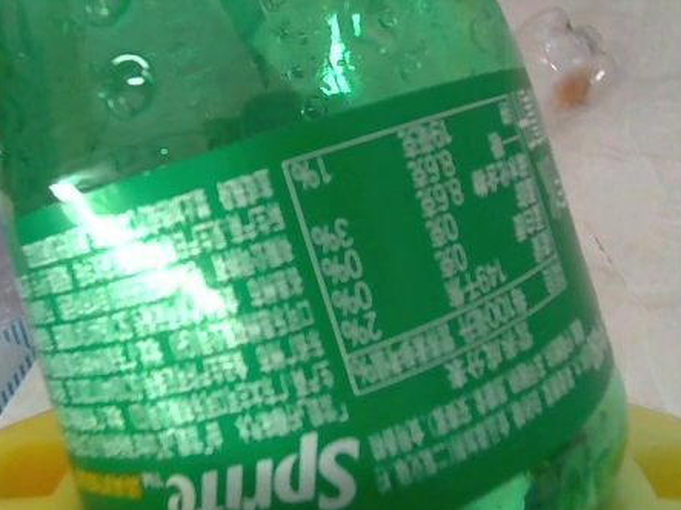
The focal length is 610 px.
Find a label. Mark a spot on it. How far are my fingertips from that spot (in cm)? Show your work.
Where the fingertips would meet: pixel (356, 414), depth ≈ 9.3 cm
Label: pixel (317, 331), depth ≈ 4.7 cm
Forward = object depth - fingertip depth = 4.7 - 9.3 = -4.6 cm
Right of the fingertips ≈ -0.4 cm
Down from the fingertips ≈ -2.4 cm
Total distance = √(forward² + right² + down²) = √((-4.6)² + (-0.4)² + (-2.4)²) = 5.2 cm
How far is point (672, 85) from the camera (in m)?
0.34
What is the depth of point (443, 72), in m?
0.06
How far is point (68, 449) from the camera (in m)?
0.06
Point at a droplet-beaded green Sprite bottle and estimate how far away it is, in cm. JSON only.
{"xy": [308, 292], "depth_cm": 4.7}
